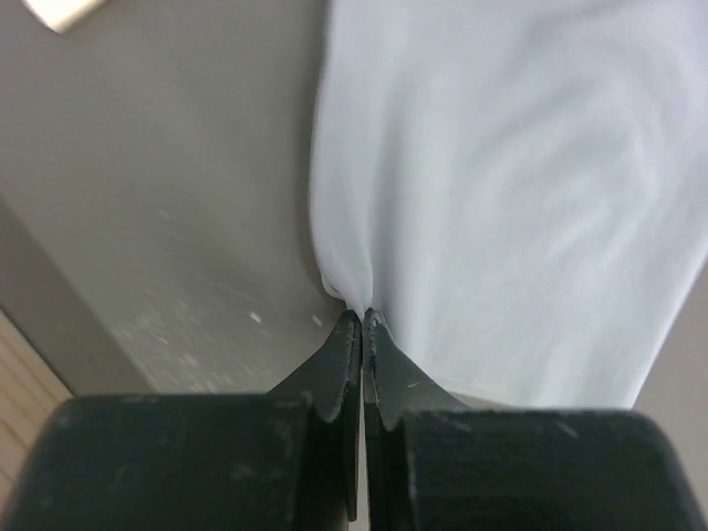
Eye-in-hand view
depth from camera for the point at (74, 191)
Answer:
138 mm.
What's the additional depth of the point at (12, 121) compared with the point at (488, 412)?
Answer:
99 mm.
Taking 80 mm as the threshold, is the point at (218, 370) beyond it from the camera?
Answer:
Yep.
